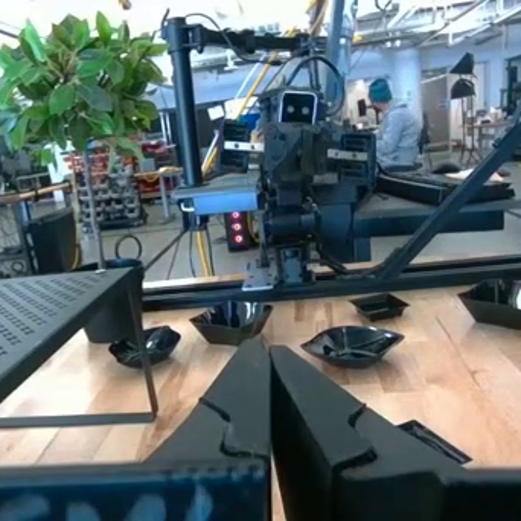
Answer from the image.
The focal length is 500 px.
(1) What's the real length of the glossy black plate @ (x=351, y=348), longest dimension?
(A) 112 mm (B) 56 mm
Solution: A
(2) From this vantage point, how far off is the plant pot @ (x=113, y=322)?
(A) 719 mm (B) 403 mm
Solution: A
